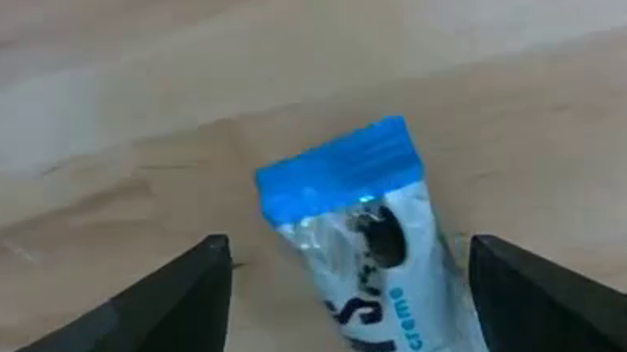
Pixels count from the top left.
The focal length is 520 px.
The end effector points straight at the blue-and-white bar at pixel 381,291 after shifting 0.4 cm to the right and 0.0 cm down.
